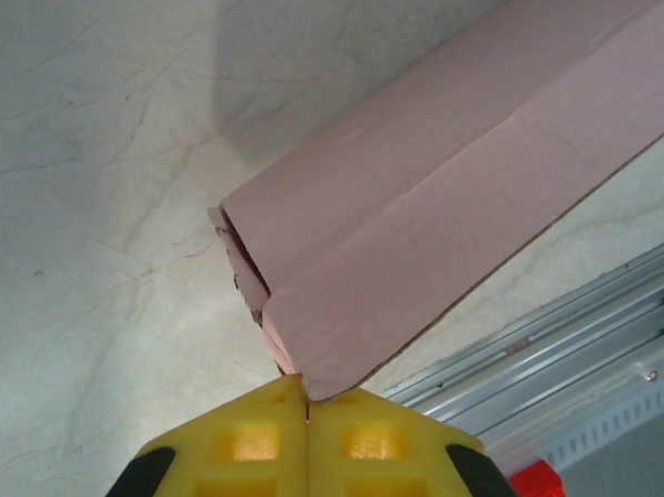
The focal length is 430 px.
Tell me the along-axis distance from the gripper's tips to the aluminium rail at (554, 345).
0.187 m.
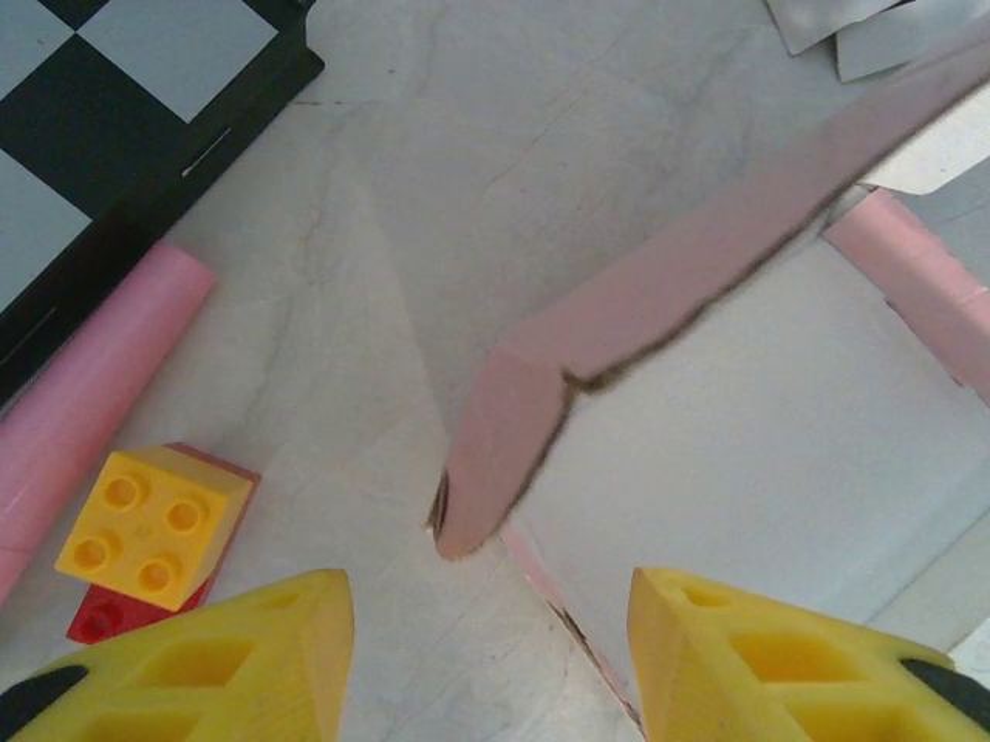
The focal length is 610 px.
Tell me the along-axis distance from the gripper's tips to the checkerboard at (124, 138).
0.121 m.
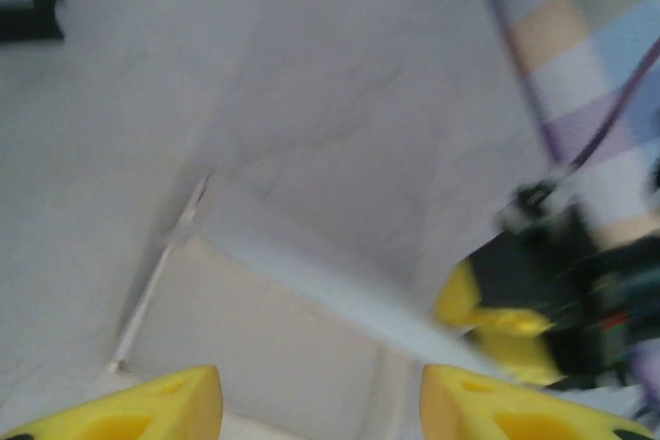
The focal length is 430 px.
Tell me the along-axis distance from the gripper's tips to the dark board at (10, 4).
0.218 m.
